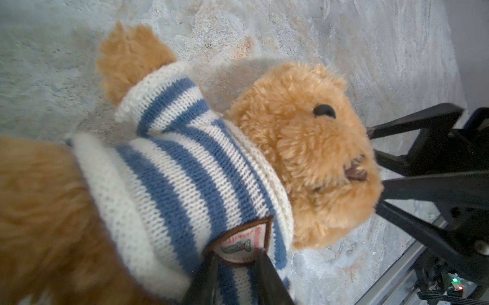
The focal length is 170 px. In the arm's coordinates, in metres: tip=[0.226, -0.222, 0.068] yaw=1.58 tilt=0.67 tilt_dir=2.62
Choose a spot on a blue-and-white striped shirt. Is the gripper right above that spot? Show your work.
Blue-and-white striped shirt: at (172, 172)
Going straight down, the gripper lands at: (234, 261)
Gap right in the image ≈ -0.034 m
Gap up in the image ≈ 0.045 m
Image right, in the arm's axes = (cos(yaw), sin(yaw)) = (cos(1.58), sin(1.58)) = (-0.009, 1.000)
Image up, in the arm's axes = (-sin(yaw), cos(yaw)) = (-1.000, -0.009)
Move = gap right · image right + gap up · image up = -0.034 · (-0.009, 1.000) + 0.045 · (-1.000, -0.009) = (-0.045, -0.034) m
Target = tip + move = (0.226, -0.222) + (-0.045, -0.034) = (0.181, -0.256) m
Distance to move = √((-0.045)² + (-0.034)²) = 0.056 m
Lined up (within 0.02 m)? 0.056 ≥ 0.02, so no
